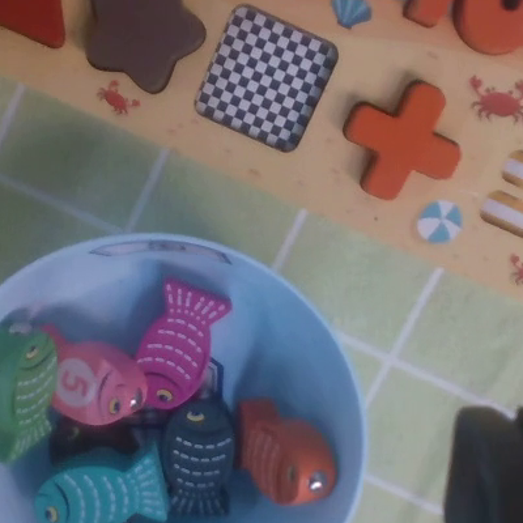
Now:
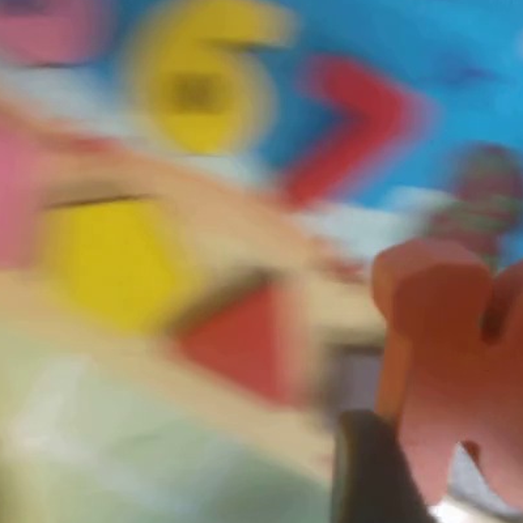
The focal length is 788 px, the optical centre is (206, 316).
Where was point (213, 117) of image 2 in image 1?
out of view
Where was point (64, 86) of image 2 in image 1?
out of view
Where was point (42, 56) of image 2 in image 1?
out of view
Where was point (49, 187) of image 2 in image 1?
out of view
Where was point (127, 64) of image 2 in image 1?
out of view
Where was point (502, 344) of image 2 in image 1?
out of view
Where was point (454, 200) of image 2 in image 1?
out of view
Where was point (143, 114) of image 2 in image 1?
out of view
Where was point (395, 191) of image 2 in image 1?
out of view
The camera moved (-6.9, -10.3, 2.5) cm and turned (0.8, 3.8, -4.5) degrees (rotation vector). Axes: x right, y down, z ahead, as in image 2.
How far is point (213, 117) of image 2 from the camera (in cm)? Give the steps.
Same point in image 1: out of view, so can't triangulate
Depth ≈ 19.5 cm
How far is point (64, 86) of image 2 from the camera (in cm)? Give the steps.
Same point in image 1: out of view, so can't triangulate
Depth ≈ 19.5 cm
